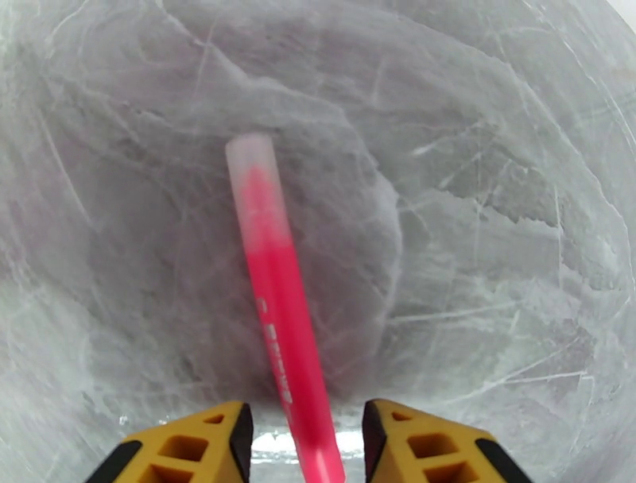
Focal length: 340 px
By my estimate, the pink pen at column 279, row 303 is 10 cm from the camera.
Looking through the camera, the point at column 443, row 287 is about 12 cm away.
Seen from the camera, the point at column 40, row 197 lies at a depth of 10 cm.
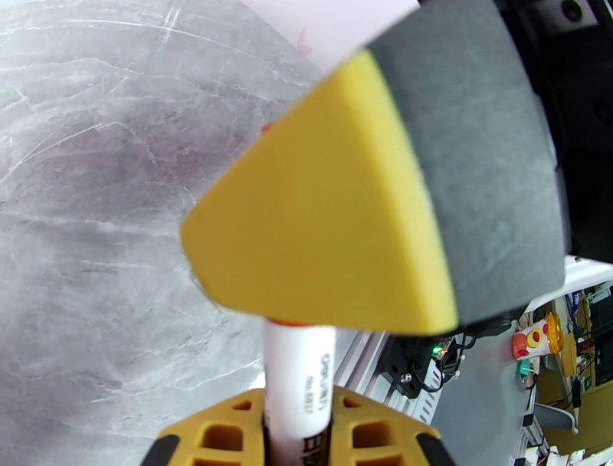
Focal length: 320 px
By my estimate, the point at column 41, row 312 is 15 cm from the camera.
Looking through the camera, the pen at column 299, row 383 is about 6 cm away.
Seen from the camera, the point at column 99, row 354 lies at a depth of 17 cm.
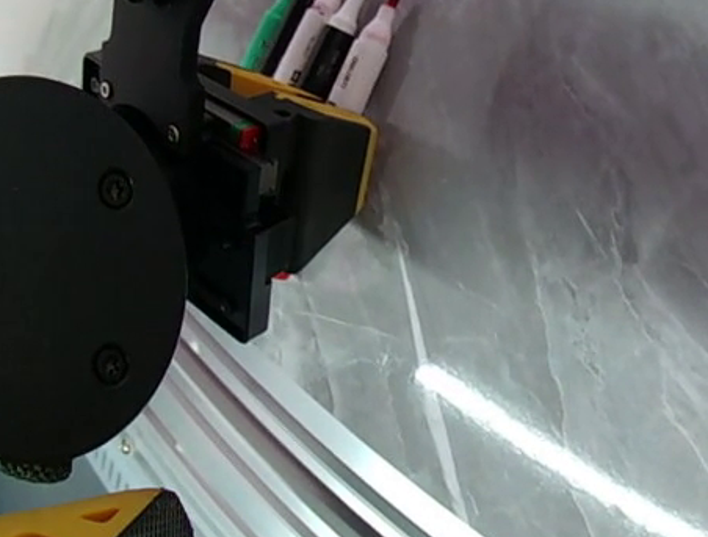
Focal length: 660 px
By my estimate, the point at column 130, row 392 is 12 cm from the camera.
Looking through the camera, the point at column 122, row 454 is about 39 cm away.
Seen from the camera, the point at column 202, row 97 lies at a depth of 18 cm.
